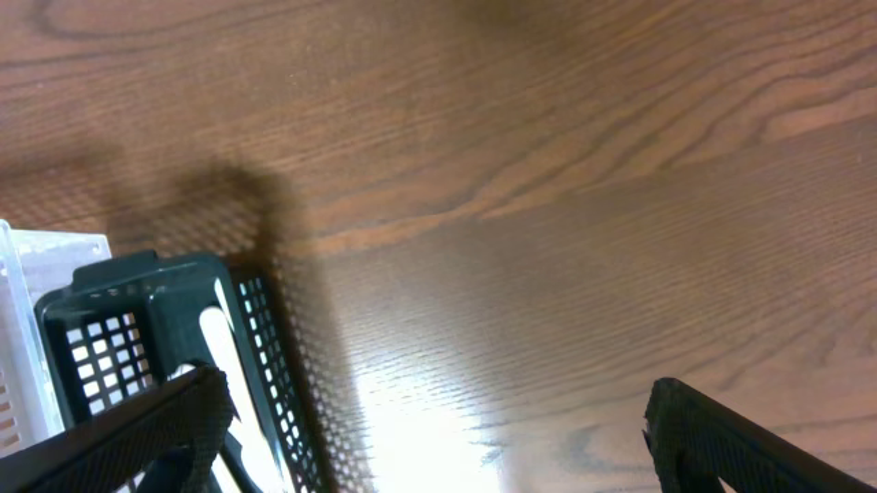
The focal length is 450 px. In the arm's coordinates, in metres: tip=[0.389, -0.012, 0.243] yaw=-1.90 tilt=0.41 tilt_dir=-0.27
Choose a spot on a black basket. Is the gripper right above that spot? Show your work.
Black basket: pixel (119, 327)
Going straight down, the gripper lands at: (444, 284)
Gap right in the picture ≈ -0.239 m
Gap up in the picture ≈ -0.032 m
Picture right, in the arm's axes = (cos(yaw), sin(yaw)) = (cos(-1.90), sin(-1.90)) = (-0.323, -0.946)
Picture up, in the arm's axes = (-sin(yaw), cos(yaw)) = (0.946, -0.323)
Move = gap right × picture right + gap up × picture up = -0.239 × (-0.323, -0.946) + (-0.032) × (0.946, -0.323) = (0.047, 0.236) m
Target = tip + move = (0.389, -0.012) + (0.047, 0.236) = (0.436, 0.224) m
Length of the move = √(0.047² + 0.236²) = 0.241 m
Lined up (within 0.02 m)? 0.241 ≥ 0.02, so no
